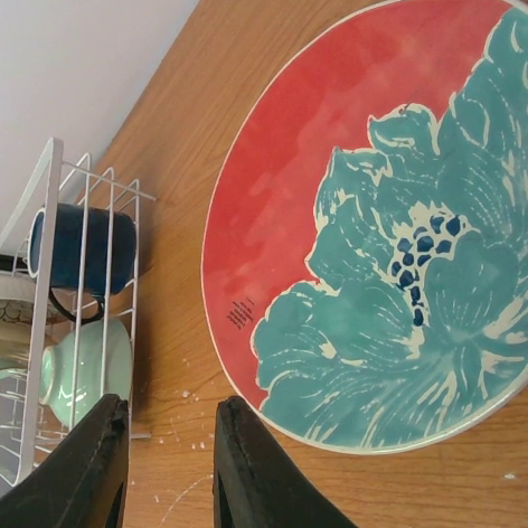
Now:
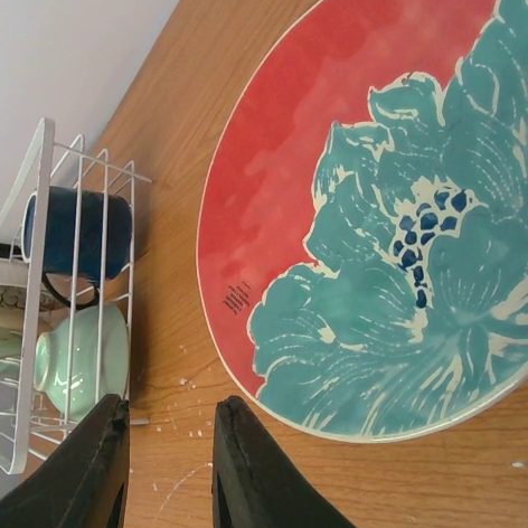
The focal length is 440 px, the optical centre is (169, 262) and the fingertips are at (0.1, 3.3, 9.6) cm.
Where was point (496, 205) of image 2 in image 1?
[487, 231]
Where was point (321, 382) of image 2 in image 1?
[323, 395]
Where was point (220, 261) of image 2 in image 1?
[225, 277]
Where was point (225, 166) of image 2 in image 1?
[230, 185]
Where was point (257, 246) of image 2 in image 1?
[261, 264]
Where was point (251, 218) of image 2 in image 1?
[254, 237]
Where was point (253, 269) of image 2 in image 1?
[256, 285]
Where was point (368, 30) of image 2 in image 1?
[368, 64]
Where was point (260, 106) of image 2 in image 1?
[264, 130]
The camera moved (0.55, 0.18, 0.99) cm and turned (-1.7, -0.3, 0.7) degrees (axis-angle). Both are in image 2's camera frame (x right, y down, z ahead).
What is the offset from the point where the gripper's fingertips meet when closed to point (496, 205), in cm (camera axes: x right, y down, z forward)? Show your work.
In image 1: (487, 231)
Lens distortion: small
Without the rotation = (487, 231) rotated by (1.7, 0.3, -0.7) degrees = (491, 214)
Parallax in y = 214 - 205 = 9 px, too small to triangulate
Depth ≈ 15.2 cm
Right of the camera ≈ 11.5 cm
Down from the camera ≈ -2.0 cm
Offset = (right, down, depth) - fingertips = (11.5, -2.0, 15.2) - (0.1, 3.3, 9.6) = (11.4, -5.3, 5.6) cm
If I closed now, would that point be between the fingertips? no
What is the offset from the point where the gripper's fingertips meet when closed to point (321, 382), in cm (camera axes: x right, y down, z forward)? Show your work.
In image 1: (323, 395)
Lens distortion: small
Without the rotation = (323, 395) rotated by (1.7, 0.3, -0.7) degrees = (326, 379)
Parallax in x = 326 - 321 = 5 px, too small to triangulate
Depth ≈ 20.3 cm
Right of the camera = (x - centre x) * depth / focal length = (321 - 169) * 20.3 / 440 = 7.0 cm
Down from the camera = (y - centre y) * depth / focal length = (382 - 262) * 20.3 / 440 = 5.5 cm
Offset = (right, down, depth) - fingertips = (7.0, 5.5, 20.3) - (0.1, 3.3, 9.6) = (6.9, 2.2, 10.7) cm
If I closed now, would that point be between the fingertips? no
